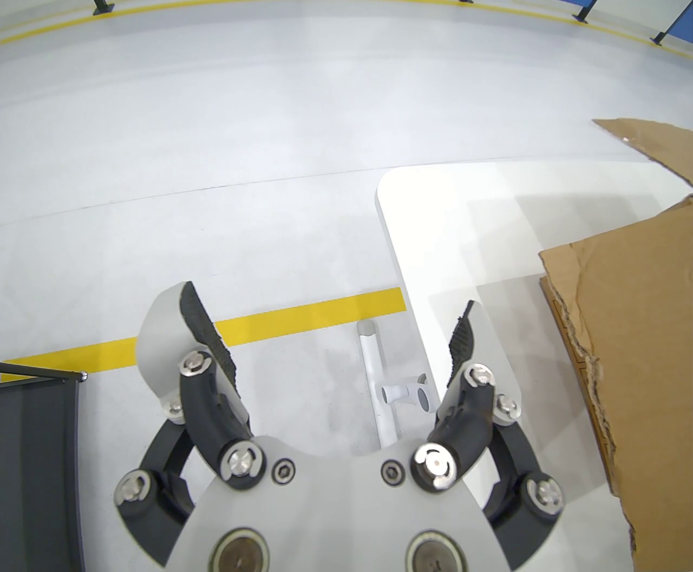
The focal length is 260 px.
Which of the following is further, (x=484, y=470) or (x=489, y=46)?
(x=489, y=46)

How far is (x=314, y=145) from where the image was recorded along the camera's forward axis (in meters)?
1.250

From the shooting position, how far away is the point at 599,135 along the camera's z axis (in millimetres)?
1552

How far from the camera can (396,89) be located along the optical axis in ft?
4.797

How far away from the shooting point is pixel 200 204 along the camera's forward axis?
1.076m

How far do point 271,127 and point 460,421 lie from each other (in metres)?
1.515

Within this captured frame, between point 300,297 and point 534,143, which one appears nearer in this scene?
point 300,297

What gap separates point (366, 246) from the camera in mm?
1079

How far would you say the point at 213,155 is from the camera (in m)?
1.175

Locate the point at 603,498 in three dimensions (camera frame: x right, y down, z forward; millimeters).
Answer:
(260, 201, 219)

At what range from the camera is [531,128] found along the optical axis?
1.475 meters

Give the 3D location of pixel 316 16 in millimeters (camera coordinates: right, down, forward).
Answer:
(-137, -1915, 1681)

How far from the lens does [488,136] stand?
1.400 m

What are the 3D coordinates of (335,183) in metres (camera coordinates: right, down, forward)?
(-0.005, -0.493, 1.178)

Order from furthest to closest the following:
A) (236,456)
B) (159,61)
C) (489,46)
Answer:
(489,46) > (159,61) > (236,456)

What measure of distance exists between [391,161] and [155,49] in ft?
5.258

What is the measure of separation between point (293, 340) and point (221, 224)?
56.6 cm

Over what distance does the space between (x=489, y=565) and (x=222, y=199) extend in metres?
1.254

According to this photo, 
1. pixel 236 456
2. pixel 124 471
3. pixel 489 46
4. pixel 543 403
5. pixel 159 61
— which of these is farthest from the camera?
pixel 489 46

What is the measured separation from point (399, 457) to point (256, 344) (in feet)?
2.931

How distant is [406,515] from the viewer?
0.054 meters

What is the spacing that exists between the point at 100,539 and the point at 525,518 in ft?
3.824

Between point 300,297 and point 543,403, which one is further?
point 300,297
